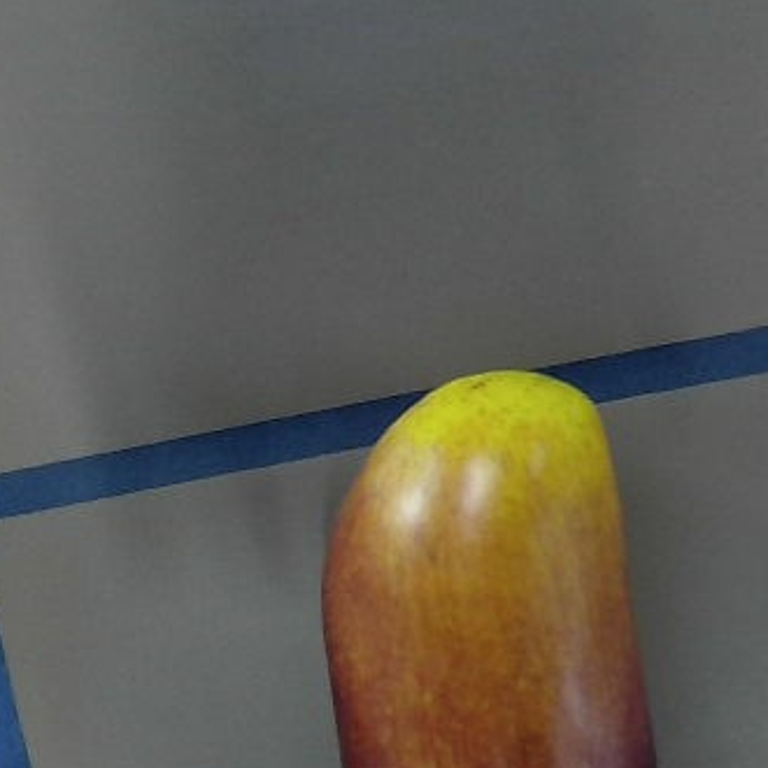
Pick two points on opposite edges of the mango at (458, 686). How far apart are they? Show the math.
Actual size: about 5.9 cm
Edge pixels: (332, 704), (639, 661)
Apparent size = sqrt((639 - 332)^2 + (704 - 661)^2) = 310 px
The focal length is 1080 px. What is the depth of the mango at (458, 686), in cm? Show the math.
Depth = focal length * actual size / apparent size = 1080 * 5.9 / 310 = 20.6 cm
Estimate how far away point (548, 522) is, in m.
0.196
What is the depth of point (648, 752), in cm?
20.9
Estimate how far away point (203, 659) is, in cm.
23.8
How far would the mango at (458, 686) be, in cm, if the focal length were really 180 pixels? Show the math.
Depth = focal length * actual size / apparent size = 180 * 5.9 / 310 = 3.4 cm
